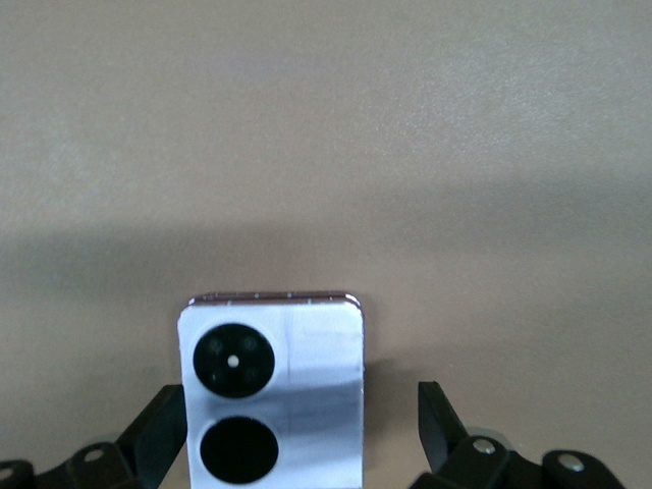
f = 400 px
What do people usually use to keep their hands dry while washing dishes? Rubber gloves
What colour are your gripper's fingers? Black
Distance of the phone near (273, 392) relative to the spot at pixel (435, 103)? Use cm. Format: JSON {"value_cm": 13.2}
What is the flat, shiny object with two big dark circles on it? It is a phone, seen from the back with its camera circles showing.
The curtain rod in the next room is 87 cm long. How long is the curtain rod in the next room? The curtain rod is 87 cm long.
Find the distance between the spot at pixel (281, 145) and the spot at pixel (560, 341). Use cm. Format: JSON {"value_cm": 14.8}
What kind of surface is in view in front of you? It is a plain, smooth beige surface with some soft shadows across it.
